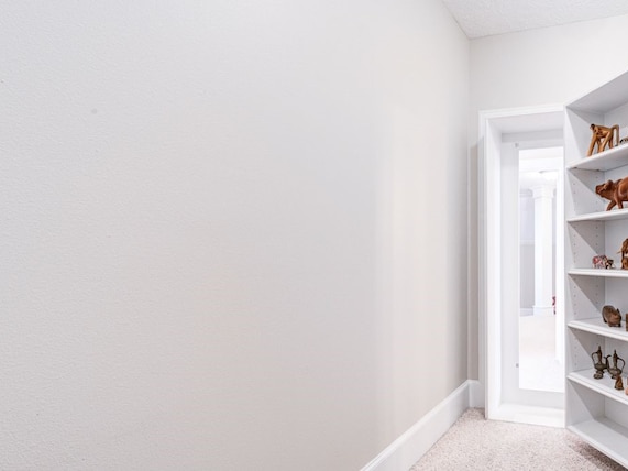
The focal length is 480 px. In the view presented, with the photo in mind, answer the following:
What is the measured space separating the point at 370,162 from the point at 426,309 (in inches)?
39.5

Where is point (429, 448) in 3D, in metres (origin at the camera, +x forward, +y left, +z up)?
(2.58, -0.62, -1.14)

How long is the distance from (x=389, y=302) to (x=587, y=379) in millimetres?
1194

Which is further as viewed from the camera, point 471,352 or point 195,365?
point 471,352

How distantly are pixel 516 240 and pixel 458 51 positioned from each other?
1351 mm

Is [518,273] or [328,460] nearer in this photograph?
[328,460]

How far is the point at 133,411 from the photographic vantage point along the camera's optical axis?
1006 mm

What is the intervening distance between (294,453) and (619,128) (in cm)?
240

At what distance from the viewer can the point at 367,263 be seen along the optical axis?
1.99 metres

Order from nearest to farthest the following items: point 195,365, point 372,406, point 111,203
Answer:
point 111,203, point 195,365, point 372,406

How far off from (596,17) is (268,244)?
9.71 feet

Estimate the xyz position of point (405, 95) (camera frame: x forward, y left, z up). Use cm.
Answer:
(239, -45, 69)

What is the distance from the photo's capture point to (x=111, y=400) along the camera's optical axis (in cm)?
96

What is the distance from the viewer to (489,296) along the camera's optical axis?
318 centimetres

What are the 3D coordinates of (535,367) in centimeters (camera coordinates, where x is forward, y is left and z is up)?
(331, -153, -91)

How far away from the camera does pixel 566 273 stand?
2.57m

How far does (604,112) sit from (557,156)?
1.99ft

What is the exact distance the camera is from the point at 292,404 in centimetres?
152

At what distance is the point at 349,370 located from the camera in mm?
1840

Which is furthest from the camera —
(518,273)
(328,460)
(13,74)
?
(518,273)

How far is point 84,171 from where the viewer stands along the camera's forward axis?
3.00 ft

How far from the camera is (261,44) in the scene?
4.56 ft

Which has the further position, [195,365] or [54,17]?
[195,365]
